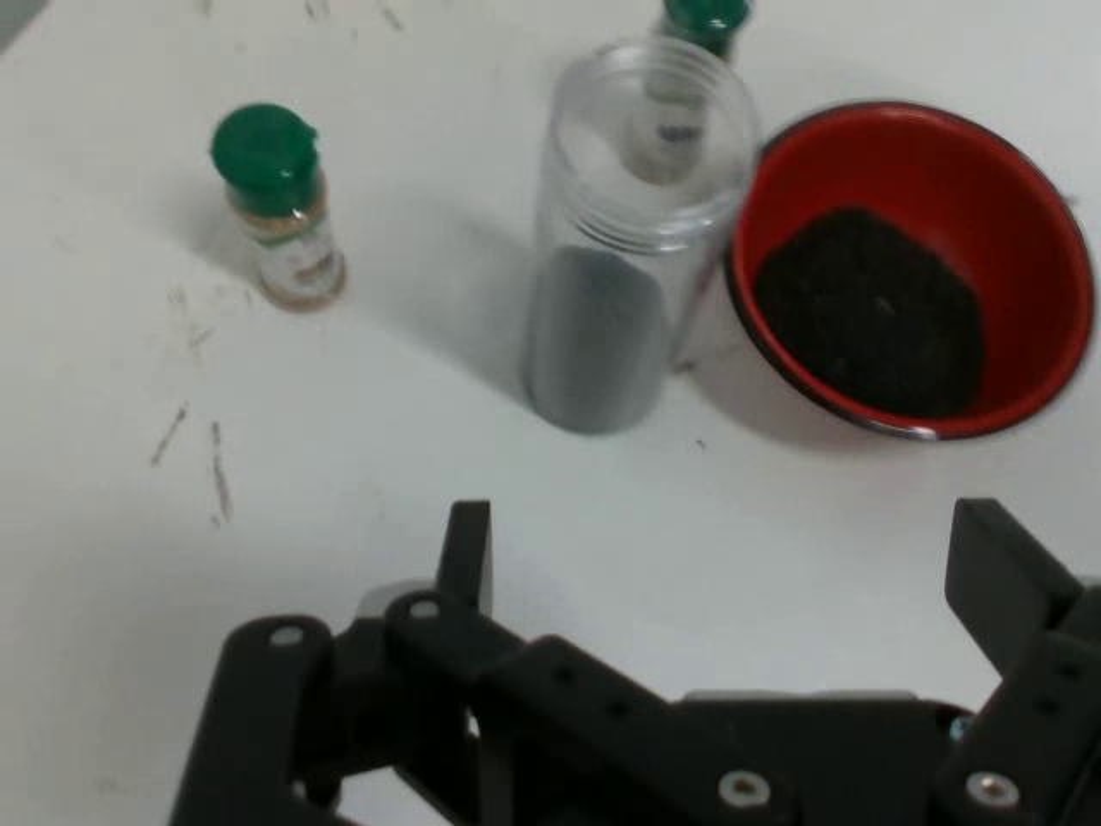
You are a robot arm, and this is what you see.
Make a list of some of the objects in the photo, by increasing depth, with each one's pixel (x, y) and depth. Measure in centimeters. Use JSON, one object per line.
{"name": "clear plastic jar", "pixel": [651, 150], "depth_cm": 31.4}
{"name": "gray powder", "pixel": [601, 332], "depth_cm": 35.9}
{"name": "green cap spice bottle", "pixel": [265, 155], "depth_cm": 37.7}
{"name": "dark ground powder", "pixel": [874, 314], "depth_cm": 44.6}
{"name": "red bowl", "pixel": [952, 183], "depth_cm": 47.1}

